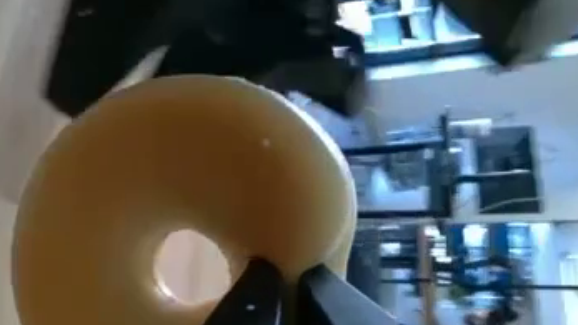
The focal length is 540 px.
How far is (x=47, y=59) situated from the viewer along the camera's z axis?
0.28m

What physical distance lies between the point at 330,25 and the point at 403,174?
366.0 cm

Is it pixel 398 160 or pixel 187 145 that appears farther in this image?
pixel 398 160

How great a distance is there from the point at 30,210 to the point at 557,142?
15.474 feet

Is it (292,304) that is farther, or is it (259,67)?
(259,67)

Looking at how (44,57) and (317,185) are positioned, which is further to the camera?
(44,57)

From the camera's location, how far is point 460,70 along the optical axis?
13.499 feet

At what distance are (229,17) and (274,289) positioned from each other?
95 mm

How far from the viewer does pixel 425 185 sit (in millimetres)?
3702

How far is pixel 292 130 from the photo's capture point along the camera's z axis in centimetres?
11.1

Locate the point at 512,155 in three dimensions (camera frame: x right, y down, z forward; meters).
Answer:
(1.554, -0.043, 3.931)

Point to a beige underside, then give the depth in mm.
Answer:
(184, 252), 413 mm

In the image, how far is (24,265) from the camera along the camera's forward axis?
0.380 ft

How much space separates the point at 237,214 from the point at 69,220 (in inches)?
1.49

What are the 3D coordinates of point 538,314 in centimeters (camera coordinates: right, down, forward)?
(168.8, 103.4, 376.5)

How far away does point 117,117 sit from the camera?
0.370ft

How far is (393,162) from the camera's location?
375.9cm

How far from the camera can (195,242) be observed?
1.423ft
